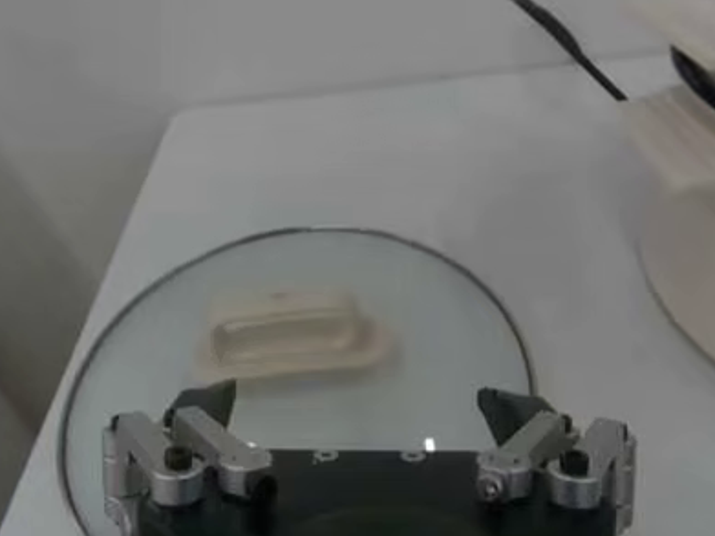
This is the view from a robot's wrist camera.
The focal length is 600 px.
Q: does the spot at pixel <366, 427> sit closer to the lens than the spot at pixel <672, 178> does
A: Nope.
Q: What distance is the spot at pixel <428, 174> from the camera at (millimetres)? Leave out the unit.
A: 525
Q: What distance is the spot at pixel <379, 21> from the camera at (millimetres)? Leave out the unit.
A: 611
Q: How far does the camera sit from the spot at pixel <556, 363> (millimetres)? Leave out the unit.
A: 370
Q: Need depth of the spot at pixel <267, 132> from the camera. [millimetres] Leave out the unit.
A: 597
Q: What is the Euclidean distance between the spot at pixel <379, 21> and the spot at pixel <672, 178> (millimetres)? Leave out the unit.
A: 405
